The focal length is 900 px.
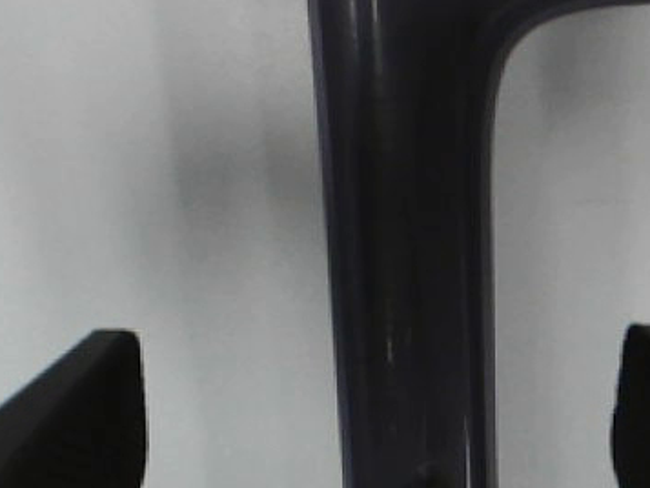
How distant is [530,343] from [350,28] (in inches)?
2.93

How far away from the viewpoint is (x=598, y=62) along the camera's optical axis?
0.169m

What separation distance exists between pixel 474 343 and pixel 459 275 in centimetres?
1.5

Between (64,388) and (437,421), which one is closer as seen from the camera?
(64,388)

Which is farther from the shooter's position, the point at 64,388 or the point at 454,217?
the point at 454,217

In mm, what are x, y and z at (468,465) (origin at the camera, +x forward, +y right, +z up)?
(189, 30, -45)

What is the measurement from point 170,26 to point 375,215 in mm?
54

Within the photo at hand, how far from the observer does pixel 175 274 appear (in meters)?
0.186

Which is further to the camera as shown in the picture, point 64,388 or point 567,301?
point 567,301

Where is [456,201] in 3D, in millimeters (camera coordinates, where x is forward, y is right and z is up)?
(174, 26, 8)

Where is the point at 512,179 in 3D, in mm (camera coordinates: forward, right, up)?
(177, 37, 13)

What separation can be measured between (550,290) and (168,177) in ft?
0.264

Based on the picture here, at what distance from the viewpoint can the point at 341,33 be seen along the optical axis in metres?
0.166

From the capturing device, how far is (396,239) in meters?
0.175

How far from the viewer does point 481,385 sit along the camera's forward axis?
7.29 inches

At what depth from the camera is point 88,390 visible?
0.338 ft

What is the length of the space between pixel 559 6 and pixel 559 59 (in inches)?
0.43

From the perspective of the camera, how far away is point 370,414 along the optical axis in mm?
186

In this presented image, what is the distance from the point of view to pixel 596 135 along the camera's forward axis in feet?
0.569

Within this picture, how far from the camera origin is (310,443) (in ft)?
0.639

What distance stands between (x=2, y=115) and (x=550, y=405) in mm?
125
